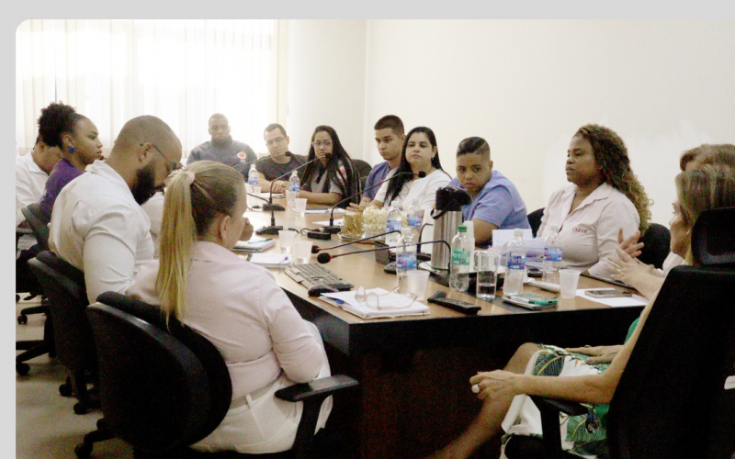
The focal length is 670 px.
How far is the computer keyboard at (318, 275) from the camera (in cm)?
228.3
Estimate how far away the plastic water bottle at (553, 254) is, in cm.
236.7
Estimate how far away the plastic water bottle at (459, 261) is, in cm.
217.6
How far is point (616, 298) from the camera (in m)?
2.078
